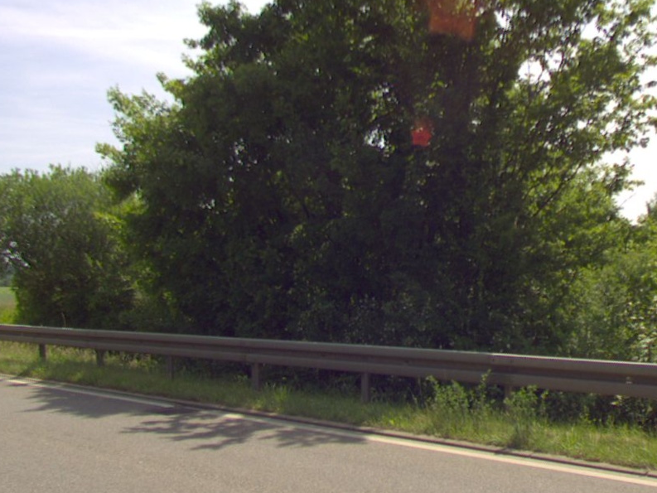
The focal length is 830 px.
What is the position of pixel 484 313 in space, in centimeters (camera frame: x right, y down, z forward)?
(233, 98, 1221)

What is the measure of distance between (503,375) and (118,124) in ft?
34.7

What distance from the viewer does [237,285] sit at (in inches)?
594

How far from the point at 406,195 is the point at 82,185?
25.3 metres

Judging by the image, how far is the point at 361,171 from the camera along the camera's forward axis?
1244cm

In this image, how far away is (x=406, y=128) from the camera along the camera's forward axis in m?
14.3

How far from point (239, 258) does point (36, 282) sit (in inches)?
1049

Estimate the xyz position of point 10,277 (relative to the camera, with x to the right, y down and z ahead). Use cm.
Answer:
(-1322, 126, 3528)

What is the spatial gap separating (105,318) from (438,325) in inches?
1089

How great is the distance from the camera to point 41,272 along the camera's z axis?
128ft

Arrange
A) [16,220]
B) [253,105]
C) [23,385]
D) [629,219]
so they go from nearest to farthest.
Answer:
1. [629,219]
2. [23,385]
3. [253,105]
4. [16,220]

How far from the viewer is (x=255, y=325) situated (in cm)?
1483

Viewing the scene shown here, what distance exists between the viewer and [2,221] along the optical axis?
36815mm

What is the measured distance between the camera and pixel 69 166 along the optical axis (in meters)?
38.6

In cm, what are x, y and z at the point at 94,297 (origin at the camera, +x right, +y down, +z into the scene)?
(-1026, 219, 3708)

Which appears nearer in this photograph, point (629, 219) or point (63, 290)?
point (629, 219)

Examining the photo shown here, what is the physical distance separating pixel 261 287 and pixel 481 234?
388 centimetres

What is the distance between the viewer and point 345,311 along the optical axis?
1320 cm

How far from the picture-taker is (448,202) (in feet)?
40.6

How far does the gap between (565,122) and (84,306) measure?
97.6ft

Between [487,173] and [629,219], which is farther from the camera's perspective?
[487,173]

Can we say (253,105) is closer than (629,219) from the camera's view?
No

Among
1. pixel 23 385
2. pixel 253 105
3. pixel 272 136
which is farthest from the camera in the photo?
pixel 253 105
